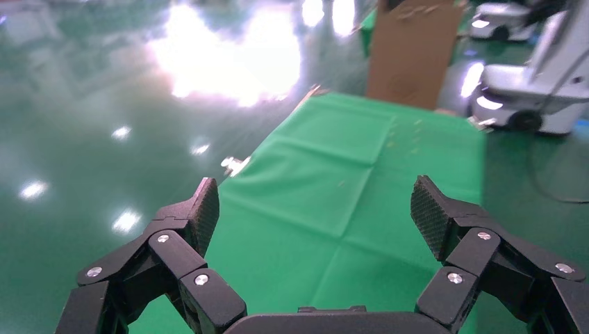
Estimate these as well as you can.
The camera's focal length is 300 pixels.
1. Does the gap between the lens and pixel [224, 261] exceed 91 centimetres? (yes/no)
No
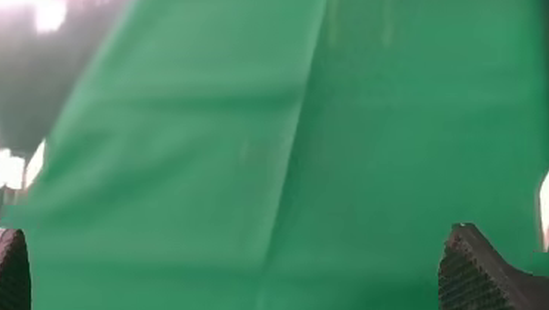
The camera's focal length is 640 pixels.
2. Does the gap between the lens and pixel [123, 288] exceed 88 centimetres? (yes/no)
No
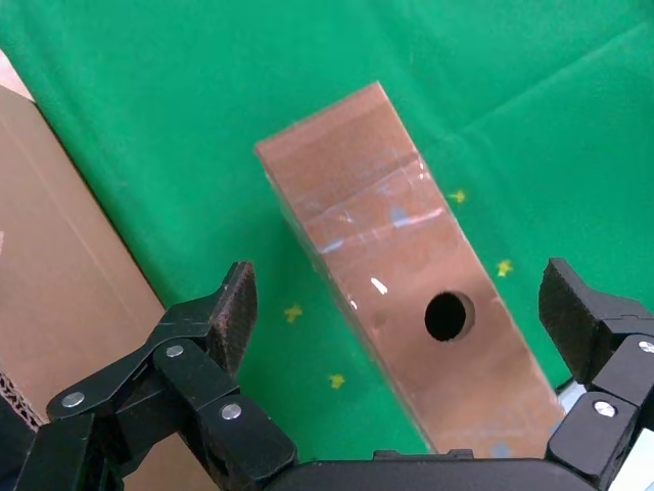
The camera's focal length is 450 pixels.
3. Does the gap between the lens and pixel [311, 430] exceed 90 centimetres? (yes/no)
No
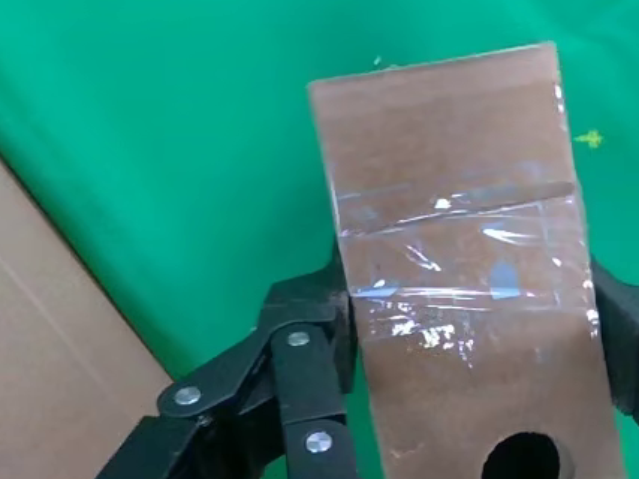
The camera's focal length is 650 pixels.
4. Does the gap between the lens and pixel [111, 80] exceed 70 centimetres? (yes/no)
No
